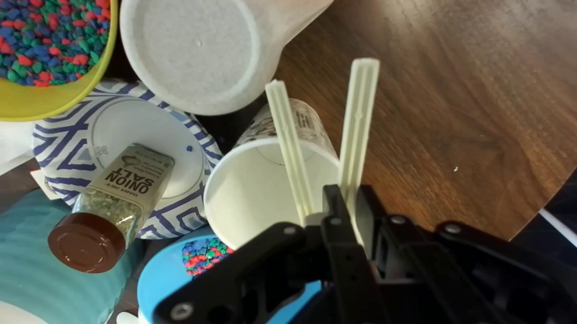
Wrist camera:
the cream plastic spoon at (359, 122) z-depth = 14.4 centimetres
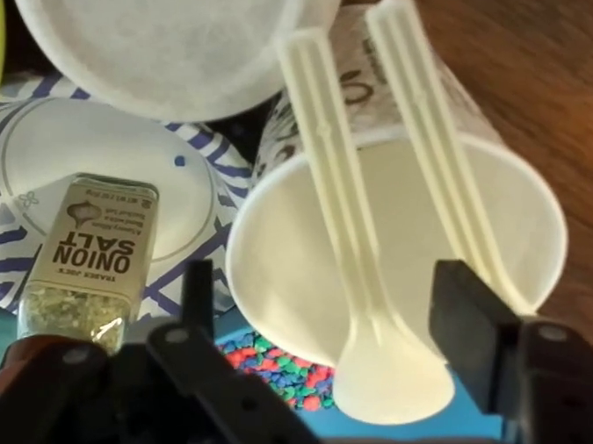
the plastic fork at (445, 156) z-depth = 15.3 centimetres
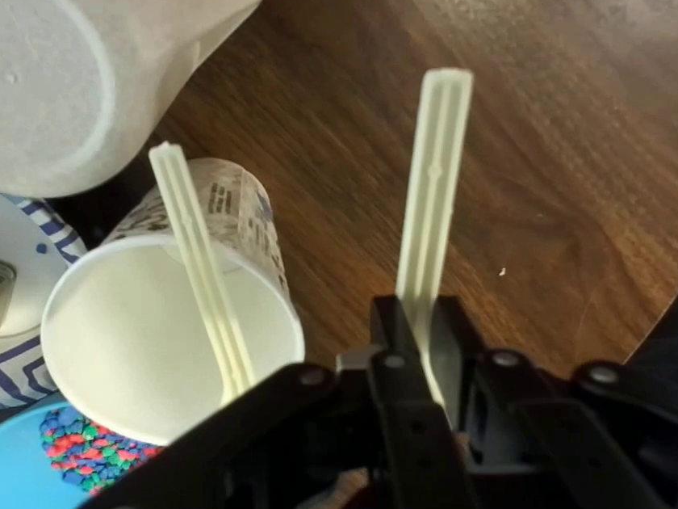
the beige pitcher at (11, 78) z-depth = 16.1 centimetres
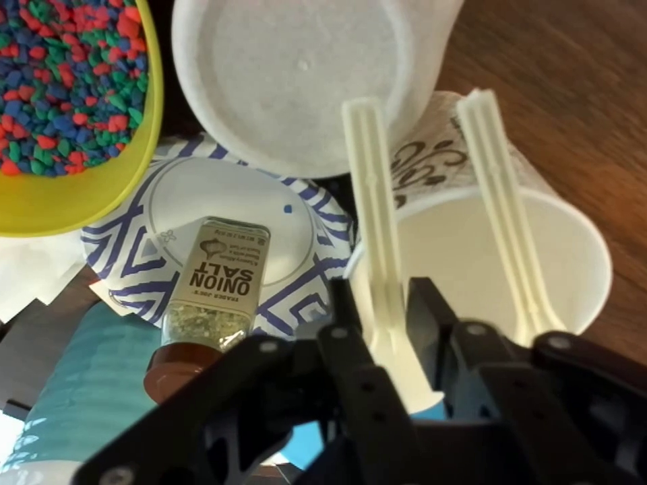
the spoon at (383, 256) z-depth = 15.8 centimetres
